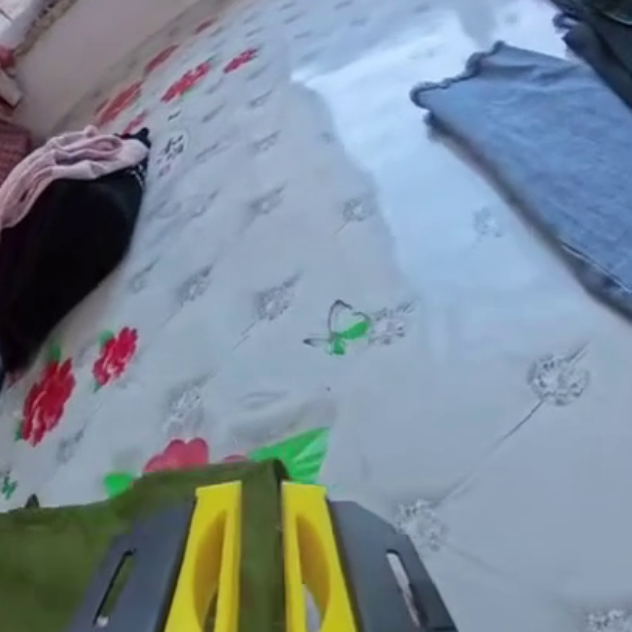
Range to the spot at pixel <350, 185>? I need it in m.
Roughly 0.404 m.

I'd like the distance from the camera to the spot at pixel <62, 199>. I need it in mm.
Roughly 491 mm.

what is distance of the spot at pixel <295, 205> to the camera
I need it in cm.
Roughly 42.6 cm.

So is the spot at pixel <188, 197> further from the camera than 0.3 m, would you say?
Yes.

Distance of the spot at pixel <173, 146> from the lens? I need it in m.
Roughly 0.705 m.

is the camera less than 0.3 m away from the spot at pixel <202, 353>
No.

